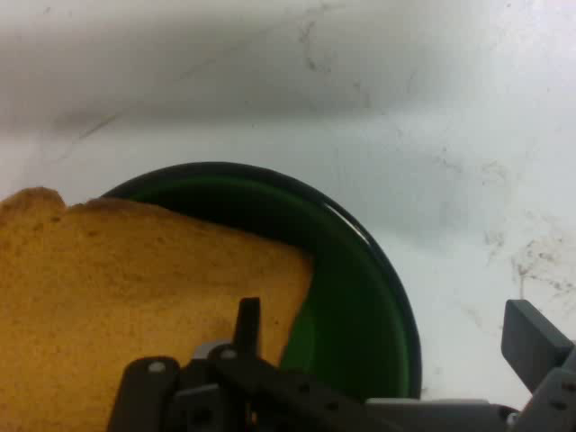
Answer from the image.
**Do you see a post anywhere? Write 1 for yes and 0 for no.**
0

**How far off is pixel (71, 70) from the toast seen at (135, 298) in cm?**
13.0 cm

**At which pixel can you see a plate, and how far away, in cm?**
(361, 298), 22.5 cm

